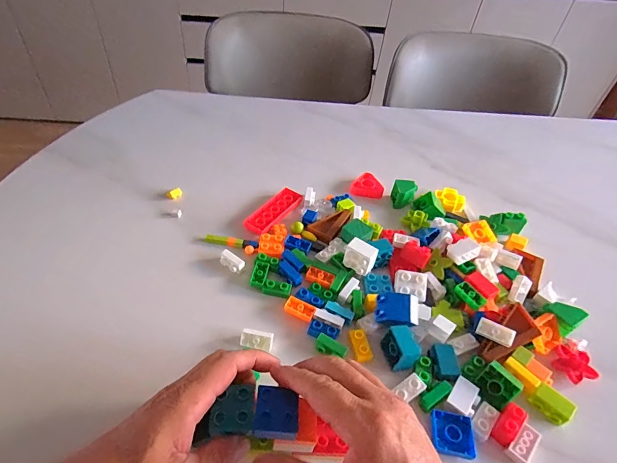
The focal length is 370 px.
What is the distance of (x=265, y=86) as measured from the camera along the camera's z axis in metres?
1.138

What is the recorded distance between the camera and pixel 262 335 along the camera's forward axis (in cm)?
36.9

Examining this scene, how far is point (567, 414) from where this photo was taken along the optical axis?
34.5cm

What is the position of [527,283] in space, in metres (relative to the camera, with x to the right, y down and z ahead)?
(0.254, 0.060, 0.445)

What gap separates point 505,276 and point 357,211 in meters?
0.197

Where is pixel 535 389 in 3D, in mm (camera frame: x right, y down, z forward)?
(212, 148, 361)

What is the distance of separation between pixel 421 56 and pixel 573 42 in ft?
5.010

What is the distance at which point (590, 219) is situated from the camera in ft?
1.959

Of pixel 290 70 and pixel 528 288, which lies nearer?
pixel 528 288

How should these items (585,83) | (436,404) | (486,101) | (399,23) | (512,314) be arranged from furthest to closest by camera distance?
(585,83)
(399,23)
(486,101)
(512,314)
(436,404)

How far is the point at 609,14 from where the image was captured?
191.2cm

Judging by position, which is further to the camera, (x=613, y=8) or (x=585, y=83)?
(x=585, y=83)

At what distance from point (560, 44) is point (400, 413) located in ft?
8.214

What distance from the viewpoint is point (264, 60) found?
111.2 cm

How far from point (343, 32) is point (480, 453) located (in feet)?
3.504

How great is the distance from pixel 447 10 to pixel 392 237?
5.918 feet

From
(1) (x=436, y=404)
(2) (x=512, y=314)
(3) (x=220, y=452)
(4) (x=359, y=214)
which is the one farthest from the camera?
(4) (x=359, y=214)

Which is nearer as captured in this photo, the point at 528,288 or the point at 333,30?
the point at 528,288

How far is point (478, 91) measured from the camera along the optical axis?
1.065 meters

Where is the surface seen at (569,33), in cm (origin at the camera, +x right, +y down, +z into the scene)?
(133.9, -102.1, 199.2)

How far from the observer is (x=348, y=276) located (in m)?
0.435

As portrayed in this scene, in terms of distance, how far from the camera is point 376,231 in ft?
1.598

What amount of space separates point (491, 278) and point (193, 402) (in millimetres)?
359
